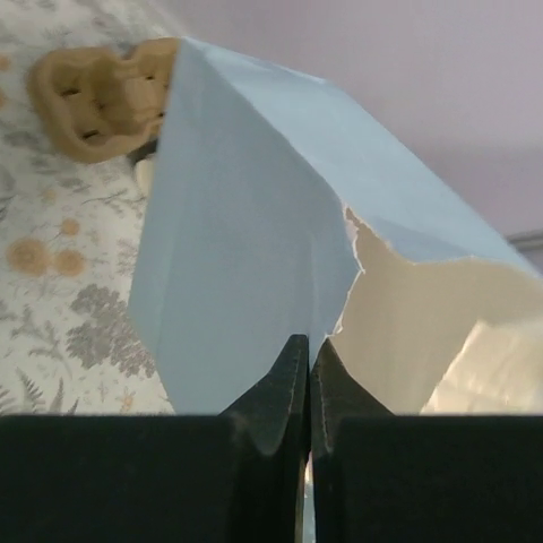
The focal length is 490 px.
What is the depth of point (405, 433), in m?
0.03
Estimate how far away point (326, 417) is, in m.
0.08
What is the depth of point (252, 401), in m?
0.09
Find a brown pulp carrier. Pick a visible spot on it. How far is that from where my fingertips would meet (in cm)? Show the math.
Where the fingertips would meet: pixel (312, 338), depth ≈ 14.9 cm
Brown pulp carrier: pixel (103, 96), depth ≈ 51.9 cm
Ahead = object depth - fingertip depth = 51.9 - 14.9 = 37.0 cm
Right of the fingertips ≈ -22.9 cm
Down from the fingertips ≈ -21.2 cm
Total distance = sqrt(ahead^2 + right^2 + down^2) = sqrt(37.0^2 + (-22.9)^2 + (-21.2)^2) = 48.4 cm
